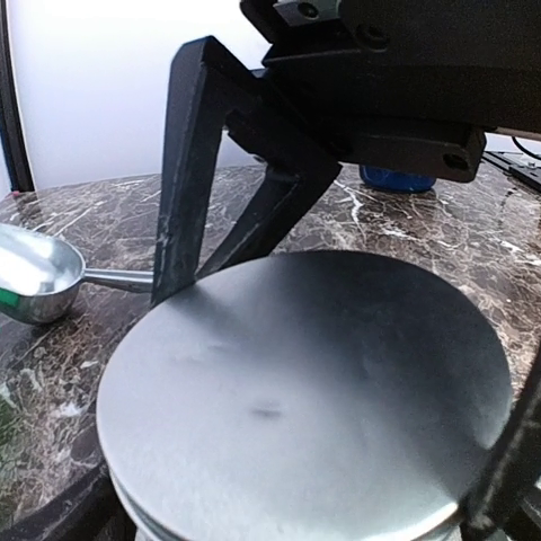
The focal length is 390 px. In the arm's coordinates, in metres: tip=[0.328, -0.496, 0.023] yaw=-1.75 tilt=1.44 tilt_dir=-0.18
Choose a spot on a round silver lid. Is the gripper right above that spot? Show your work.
Round silver lid: pixel (311, 395)
Going straight down, the gripper lands at: (298, 476)
Offset right in the picture ≈ 0.003 m
Offset up in the picture ≈ -0.007 m (measured in the arm's xy plane; from this camera angle, the point appears above the landing spot)
Picture right, in the arm's axes = (cos(yaw), sin(yaw)) = (cos(-1.75), sin(-1.75)) = (-0.178, -0.984)
Picture up, in the arm's axes = (-sin(yaw), cos(yaw)) = (0.984, -0.178)
Move = offset right · picture right + offset up · picture up = 0.003 · (-0.178, -0.984) + (-0.007) · (0.984, -0.178) = (-0.007, -0.002) m
Target = tip + move = (0.328, -0.496) + (-0.007, -0.002) = (0.321, -0.498) m
Length of the move = √((-0.007)² + (-0.002)²) = 0.007 m
Lined up (within 0.02 m)? 0.007 < 0.02, so yes
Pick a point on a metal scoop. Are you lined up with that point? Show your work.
Metal scoop: pixel (25, 273)
Going straight down, the gripper lands at: (298, 476)
Offset right in the picture ≈ -0.161 m
Offset up in the picture ≈ 0.114 m
Picture right, in the arm's axes = (cos(yaw), sin(yaw)) = (cos(-1.75), sin(-1.75)) = (-0.178, -0.984)
Picture up, in the arm's axes = (-sin(yaw), cos(yaw)) = (0.984, -0.178)
Move = offset right · picture right + offset up · picture up = -0.161 · (-0.178, -0.984) + 0.114 · (0.984, -0.178) = (0.141, 0.138) m
Target = tip + move = (0.328, -0.496) + (0.141, 0.138) = (0.469, -0.358) m
Length of the move = √(0.141² + 0.138²) = 0.197 m
Lined up (within 0.02 m)? 0.197 ≥ 0.02, so no
